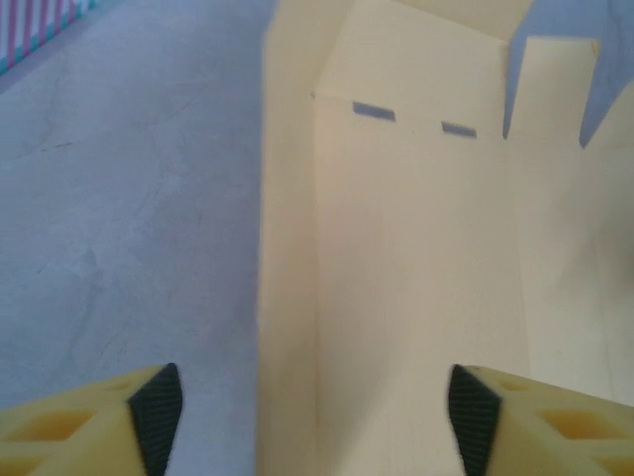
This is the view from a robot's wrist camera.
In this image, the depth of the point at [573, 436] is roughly 69 mm.
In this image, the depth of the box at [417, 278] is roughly 180 mm.
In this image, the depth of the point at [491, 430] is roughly 73 mm.
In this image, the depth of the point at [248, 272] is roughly 193 mm.
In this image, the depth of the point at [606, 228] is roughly 197 mm.
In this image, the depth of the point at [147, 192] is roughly 208 mm.
